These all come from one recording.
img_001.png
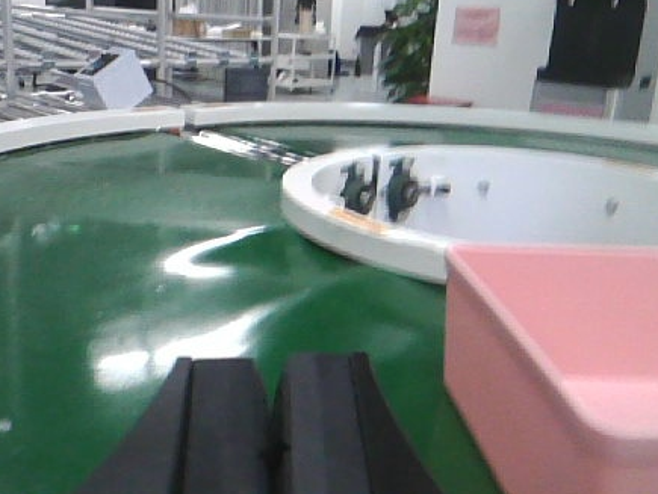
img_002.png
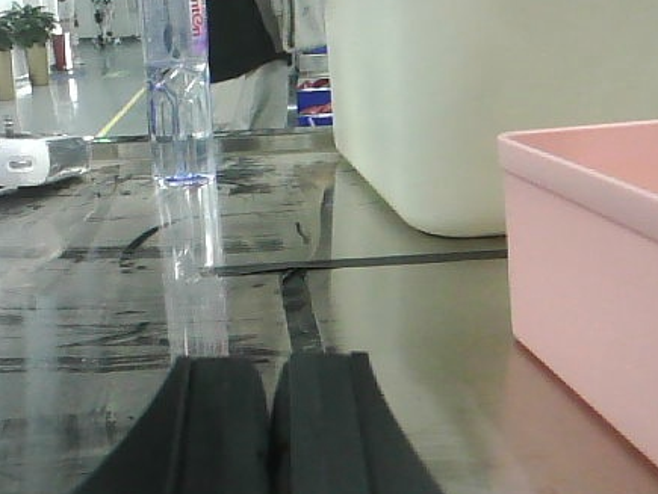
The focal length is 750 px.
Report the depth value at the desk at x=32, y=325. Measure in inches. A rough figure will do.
16
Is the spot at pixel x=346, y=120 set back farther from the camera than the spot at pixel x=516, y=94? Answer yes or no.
yes
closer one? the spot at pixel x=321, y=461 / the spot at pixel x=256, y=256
spot at pixel x=321, y=461
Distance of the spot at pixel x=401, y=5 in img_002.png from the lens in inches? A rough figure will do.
18
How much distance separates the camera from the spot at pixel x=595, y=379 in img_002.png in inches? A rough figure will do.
12
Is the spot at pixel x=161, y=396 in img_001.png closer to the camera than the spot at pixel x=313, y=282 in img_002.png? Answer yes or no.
yes
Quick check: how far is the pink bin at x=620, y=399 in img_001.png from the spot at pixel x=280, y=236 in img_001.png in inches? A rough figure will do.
16
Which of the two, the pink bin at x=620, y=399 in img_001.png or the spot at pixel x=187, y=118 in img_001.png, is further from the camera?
spot at pixel x=187, y=118 in img_001.png
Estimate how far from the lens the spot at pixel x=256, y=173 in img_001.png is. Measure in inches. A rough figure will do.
43
